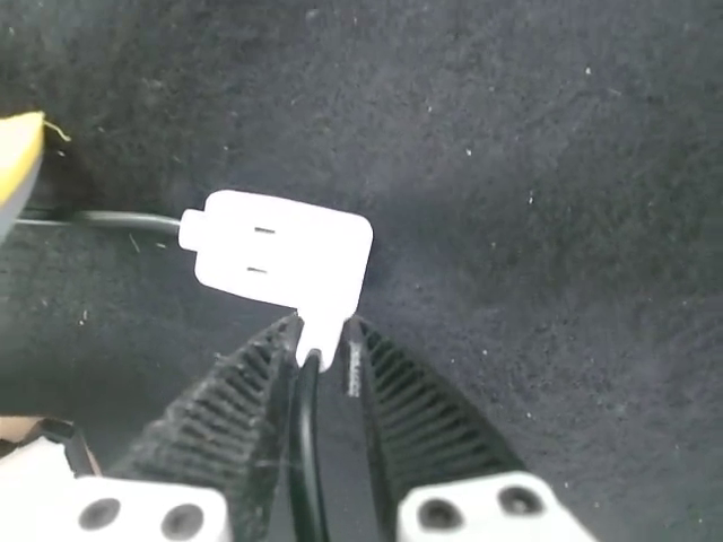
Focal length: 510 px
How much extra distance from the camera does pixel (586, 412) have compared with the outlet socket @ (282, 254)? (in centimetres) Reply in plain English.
About 3.9cm further away.

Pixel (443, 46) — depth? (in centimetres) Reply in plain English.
It's about 13.7cm away.

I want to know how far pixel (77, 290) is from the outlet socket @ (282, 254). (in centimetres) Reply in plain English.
It's about 8.1cm.

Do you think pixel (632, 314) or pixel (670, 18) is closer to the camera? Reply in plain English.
Looks like pixel (670, 18).

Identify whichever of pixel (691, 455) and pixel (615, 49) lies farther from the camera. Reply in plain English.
Pixel (691, 455), it's more distant.

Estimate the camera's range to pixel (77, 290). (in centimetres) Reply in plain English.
That's 17.9cm.

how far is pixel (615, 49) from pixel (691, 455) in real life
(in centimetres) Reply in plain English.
About 15.6cm apart.

